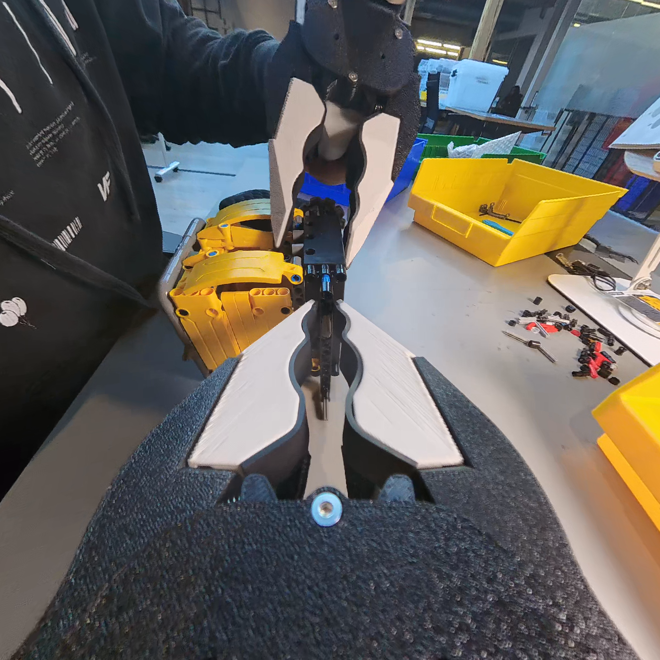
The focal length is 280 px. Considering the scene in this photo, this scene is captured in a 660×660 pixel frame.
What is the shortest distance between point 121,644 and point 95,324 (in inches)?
9.42

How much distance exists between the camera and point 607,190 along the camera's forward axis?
486mm

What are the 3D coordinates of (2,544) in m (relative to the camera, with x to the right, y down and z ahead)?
(-0.159, 0.104, 0.134)

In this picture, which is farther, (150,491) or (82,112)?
(82,112)

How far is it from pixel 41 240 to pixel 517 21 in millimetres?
7992

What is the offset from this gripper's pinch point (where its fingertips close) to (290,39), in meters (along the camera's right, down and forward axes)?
(-0.024, -0.161, 0.014)

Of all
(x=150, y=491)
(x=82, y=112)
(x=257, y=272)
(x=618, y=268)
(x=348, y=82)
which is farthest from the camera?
(x=618, y=268)

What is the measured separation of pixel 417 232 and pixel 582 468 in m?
0.404

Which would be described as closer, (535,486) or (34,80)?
(535,486)

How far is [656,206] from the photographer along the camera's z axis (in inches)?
137.79

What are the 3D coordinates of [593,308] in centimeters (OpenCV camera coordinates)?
(33.9, -2.7, 35.7)

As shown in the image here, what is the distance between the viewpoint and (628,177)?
365.8 centimetres

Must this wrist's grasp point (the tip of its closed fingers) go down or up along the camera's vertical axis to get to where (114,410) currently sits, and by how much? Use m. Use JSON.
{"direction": "down", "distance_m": 0.070}

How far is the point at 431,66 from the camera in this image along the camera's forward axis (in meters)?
4.109

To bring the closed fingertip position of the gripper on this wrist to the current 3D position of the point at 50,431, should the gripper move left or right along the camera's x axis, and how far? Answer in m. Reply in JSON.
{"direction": "left", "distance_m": 0.191}

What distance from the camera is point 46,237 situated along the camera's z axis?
0.171 m

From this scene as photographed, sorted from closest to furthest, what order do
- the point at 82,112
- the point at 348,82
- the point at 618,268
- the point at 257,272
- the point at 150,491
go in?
the point at 150,491, the point at 257,272, the point at 348,82, the point at 82,112, the point at 618,268

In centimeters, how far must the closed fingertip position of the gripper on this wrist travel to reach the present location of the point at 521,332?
26.7

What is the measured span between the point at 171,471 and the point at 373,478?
5.0 centimetres

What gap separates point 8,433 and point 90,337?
0.239 ft

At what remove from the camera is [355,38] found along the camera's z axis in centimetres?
16.9

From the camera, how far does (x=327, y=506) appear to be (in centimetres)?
5.3

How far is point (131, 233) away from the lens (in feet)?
0.858

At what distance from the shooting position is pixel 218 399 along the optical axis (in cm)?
7.9

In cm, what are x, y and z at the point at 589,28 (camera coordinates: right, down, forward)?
(372.8, -434.7, 398.6)

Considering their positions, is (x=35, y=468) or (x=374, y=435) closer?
(x=374, y=435)

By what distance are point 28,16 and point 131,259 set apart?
15.5cm
